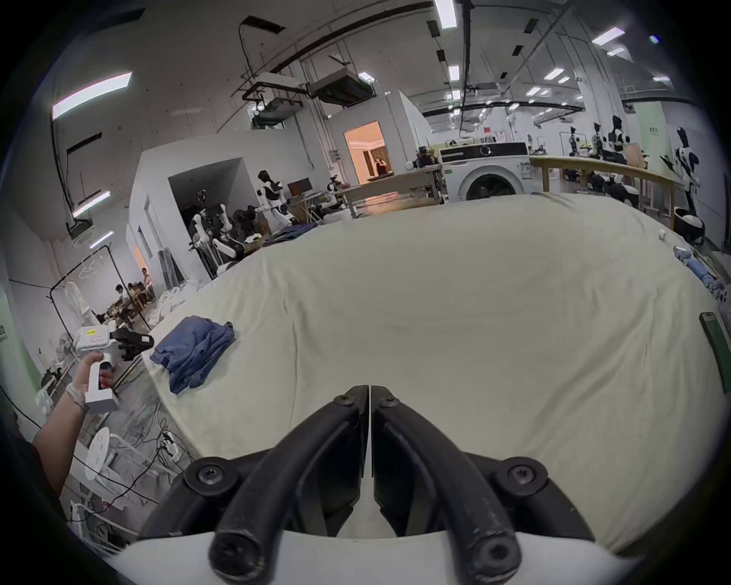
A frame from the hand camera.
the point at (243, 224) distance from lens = 407 cm
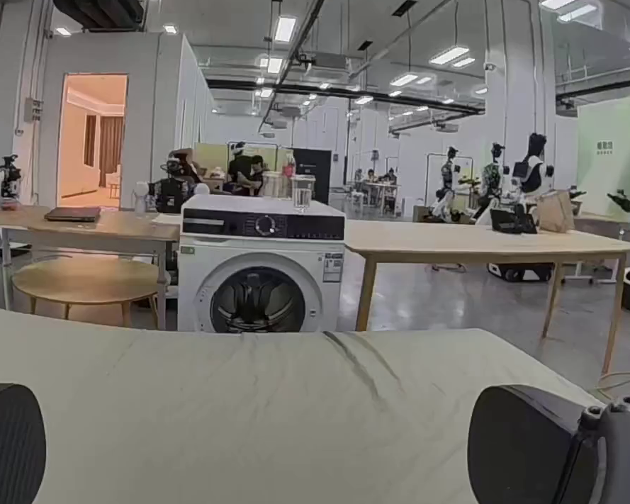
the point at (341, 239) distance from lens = 143 cm
